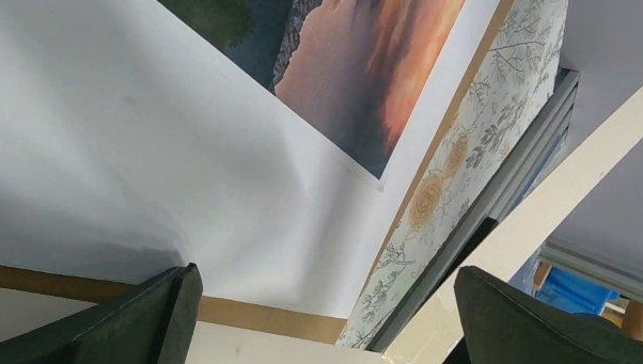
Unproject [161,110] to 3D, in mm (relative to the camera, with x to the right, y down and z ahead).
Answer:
(-43, -19, 127)

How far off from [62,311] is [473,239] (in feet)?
1.066

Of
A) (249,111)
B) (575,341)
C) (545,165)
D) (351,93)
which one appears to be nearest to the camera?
(575,341)

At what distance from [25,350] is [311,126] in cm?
12.1

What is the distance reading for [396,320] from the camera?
1.062 feet

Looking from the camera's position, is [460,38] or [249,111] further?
[460,38]

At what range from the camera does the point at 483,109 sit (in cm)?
31.6

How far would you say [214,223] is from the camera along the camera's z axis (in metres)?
0.155

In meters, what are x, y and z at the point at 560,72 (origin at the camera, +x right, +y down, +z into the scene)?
(0.263, -0.121, 0.506)

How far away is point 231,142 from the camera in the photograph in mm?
149

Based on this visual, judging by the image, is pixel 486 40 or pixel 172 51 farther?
pixel 486 40

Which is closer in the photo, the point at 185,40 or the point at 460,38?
the point at 185,40

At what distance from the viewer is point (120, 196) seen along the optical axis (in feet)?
0.410

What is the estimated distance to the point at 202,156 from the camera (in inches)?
5.60

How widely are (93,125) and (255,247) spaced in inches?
3.15

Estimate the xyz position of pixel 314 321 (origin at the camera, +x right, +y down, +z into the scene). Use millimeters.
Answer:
(-3, 72, 232)

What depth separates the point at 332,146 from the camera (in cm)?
19.2

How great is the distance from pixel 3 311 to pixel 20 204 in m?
0.028

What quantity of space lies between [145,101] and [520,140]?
0.391 m

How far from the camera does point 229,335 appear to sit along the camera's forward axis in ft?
0.503

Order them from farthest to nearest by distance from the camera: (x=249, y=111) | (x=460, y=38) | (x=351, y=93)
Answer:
(x=460, y=38)
(x=351, y=93)
(x=249, y=111)

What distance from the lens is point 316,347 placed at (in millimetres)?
170

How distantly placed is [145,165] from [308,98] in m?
0.066
